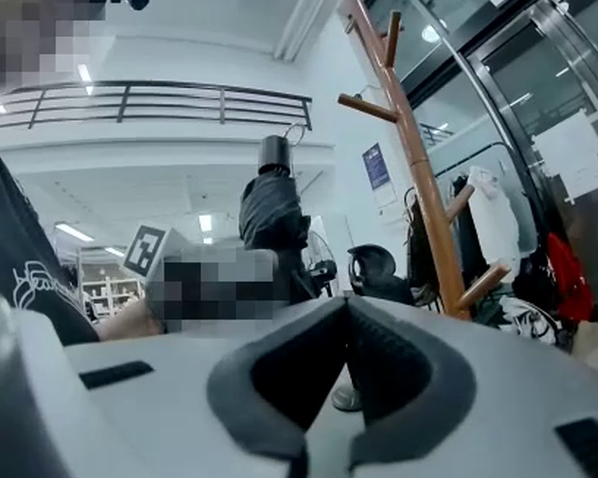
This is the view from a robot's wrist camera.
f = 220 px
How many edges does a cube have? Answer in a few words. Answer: Twelve edges
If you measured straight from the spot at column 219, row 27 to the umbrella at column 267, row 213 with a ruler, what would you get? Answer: Roughly 4.33 m
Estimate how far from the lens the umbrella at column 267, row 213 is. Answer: Roughly 0.22 m
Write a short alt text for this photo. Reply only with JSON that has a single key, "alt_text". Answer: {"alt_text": "Wide-angle view past a gripper's dark jaws into a bright indoor room with a balcony railing above and hanging clothes on the right."}
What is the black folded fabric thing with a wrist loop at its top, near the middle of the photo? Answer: A folded umbrella
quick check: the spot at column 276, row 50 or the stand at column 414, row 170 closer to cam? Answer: The stand at column 414, row 170
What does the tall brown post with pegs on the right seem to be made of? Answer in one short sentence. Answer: It seems to be made of wood.
